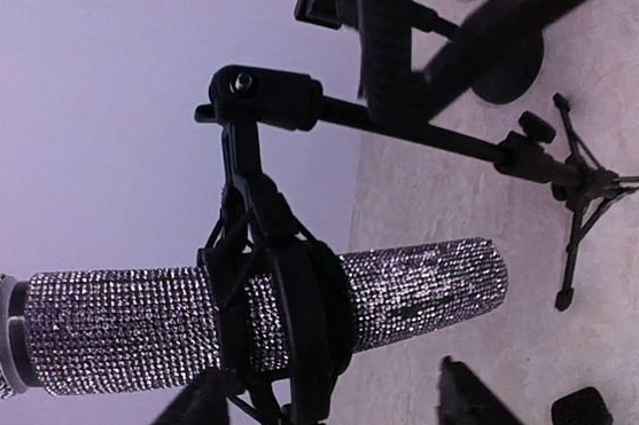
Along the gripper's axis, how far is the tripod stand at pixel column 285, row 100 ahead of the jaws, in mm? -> Around 81 mm to go.
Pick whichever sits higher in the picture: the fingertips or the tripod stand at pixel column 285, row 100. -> In the picture, the tripod stand at pixel column 285, row 100 appears higher than the fingertips.
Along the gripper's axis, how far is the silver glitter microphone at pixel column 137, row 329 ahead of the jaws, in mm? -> Around 12 mm to go.
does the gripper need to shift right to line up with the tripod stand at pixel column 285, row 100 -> no
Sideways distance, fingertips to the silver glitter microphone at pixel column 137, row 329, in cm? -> 5.6 cm to the left or so.
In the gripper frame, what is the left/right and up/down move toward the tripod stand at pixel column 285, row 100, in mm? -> The gripper should go 17 mm to the left and 51 mm up.
